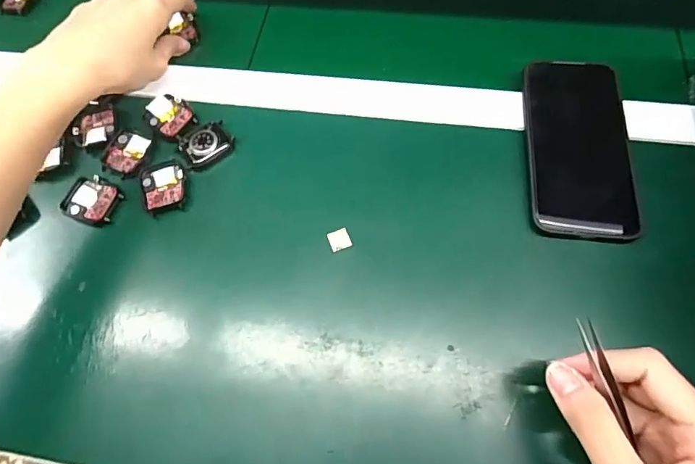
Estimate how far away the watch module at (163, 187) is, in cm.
37.4
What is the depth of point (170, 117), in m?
0.40
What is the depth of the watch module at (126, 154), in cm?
39.1
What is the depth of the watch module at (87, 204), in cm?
37.1
